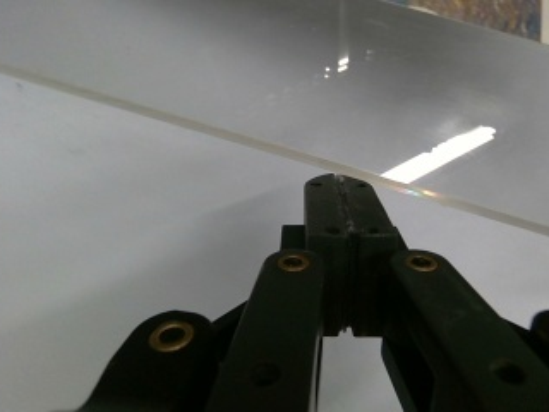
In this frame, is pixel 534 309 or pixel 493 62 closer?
pixel 534 309

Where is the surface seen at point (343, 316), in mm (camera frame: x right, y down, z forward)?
(16, 25, 83)

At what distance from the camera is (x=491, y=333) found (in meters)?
0.053

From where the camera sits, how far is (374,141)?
6.05 inches

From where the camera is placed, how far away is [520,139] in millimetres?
170

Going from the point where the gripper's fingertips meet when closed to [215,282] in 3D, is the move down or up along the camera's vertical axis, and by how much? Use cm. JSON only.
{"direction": "down", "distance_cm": 2.9}

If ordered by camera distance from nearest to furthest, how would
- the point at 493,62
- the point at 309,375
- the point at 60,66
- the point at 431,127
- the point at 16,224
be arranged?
the point at 309,375, the point at 16,224, the point at 60,66, the point at 431,127, the point at 493,62

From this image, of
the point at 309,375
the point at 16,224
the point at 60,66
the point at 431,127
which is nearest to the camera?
the point at 309,375

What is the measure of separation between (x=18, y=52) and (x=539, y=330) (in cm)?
17.5

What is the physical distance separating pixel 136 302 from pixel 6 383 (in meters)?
0.035

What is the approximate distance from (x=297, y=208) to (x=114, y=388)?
0.092 m

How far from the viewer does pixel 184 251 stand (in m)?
0.124

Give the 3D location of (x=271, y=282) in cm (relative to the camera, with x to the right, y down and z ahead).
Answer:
(0.0, 1.4, 6.8)

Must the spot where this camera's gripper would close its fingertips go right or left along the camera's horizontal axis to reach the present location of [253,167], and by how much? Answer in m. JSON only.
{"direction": "left", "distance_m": 0.023}

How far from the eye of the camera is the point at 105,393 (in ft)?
0.169

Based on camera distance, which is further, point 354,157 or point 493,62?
point 493,62

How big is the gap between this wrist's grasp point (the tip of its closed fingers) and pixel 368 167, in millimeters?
49

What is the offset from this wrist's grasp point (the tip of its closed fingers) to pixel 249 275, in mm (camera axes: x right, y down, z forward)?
(-23, 28, 18)

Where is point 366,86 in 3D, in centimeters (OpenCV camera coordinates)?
(4.1, -5.4, 16.4)

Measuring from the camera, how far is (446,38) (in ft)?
0.615

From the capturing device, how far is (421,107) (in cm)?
16.6

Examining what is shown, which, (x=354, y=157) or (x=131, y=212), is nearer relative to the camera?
(x=131, y=212)

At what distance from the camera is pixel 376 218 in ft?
0.279

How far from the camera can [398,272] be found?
2.75 inches

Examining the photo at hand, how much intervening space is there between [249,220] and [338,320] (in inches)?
2.31

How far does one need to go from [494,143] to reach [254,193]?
0.386 feet

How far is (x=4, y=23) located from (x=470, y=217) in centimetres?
19.3
